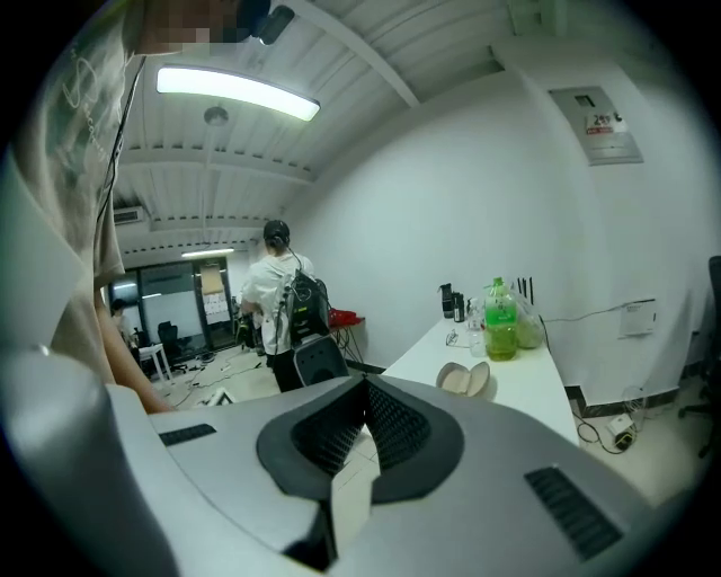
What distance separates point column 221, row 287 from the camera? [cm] 375.2cm
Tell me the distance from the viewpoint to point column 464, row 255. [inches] 44.8in
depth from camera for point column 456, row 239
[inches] 45.5in
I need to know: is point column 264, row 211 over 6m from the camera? no
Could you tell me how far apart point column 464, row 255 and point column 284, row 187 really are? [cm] 274.5cm
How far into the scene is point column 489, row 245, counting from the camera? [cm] 101.0cm
